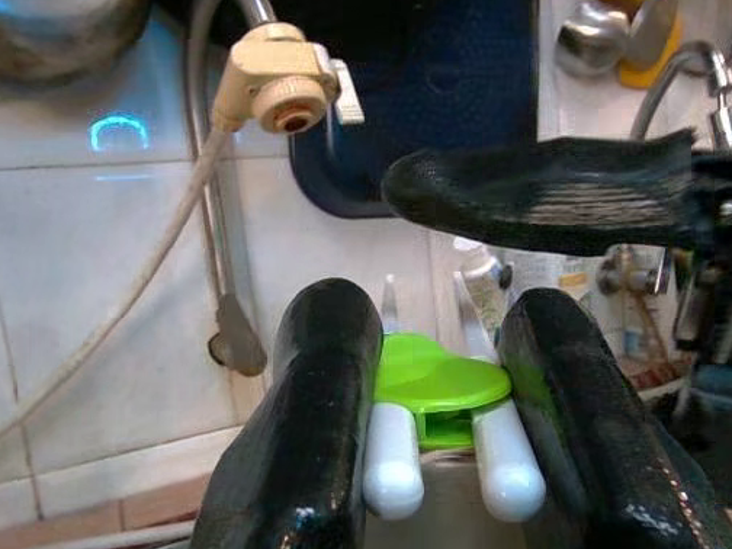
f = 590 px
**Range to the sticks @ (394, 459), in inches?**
2.9 in

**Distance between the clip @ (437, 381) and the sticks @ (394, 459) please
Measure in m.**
0.023 m

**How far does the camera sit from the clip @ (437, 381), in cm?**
9.5 cm

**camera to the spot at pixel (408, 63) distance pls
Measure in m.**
0.527 m

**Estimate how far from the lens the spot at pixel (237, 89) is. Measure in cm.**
32.9 cm

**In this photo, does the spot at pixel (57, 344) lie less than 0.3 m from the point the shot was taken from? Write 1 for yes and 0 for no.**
0

